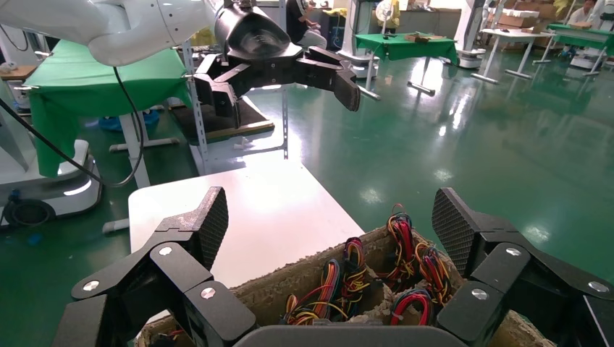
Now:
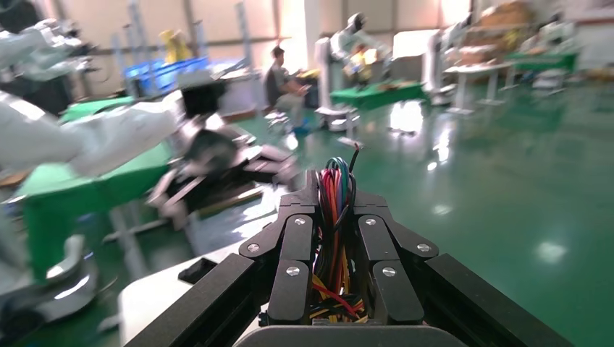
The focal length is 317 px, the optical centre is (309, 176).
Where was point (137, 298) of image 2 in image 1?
[144, 205]
